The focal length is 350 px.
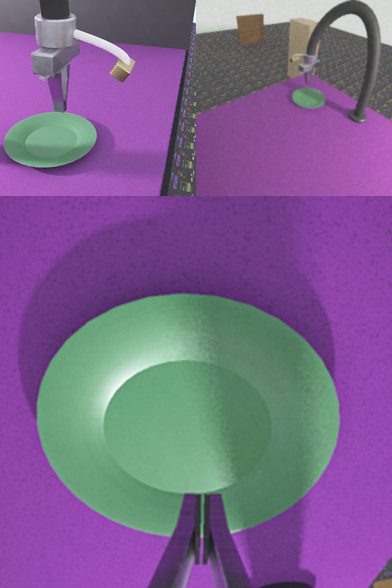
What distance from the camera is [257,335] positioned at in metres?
0.177

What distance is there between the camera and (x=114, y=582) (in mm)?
341

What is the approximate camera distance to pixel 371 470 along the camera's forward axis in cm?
24.8

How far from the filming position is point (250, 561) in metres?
0.313

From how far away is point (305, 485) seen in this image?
0.234 m

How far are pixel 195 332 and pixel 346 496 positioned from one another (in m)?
0.192

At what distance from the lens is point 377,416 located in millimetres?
220

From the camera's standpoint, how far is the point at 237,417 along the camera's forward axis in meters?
0.215

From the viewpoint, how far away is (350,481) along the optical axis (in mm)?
254

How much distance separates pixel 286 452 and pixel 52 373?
15.4 cm

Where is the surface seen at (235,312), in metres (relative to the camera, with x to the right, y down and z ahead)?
(0.019, -0.039, 0.169)

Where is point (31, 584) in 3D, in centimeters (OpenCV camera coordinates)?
(-20.9, 23.9, 36.0)

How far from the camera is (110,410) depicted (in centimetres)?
21.3

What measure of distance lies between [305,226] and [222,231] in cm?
4.2

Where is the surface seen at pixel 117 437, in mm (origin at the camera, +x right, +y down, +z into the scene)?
(-51, 30, 224)
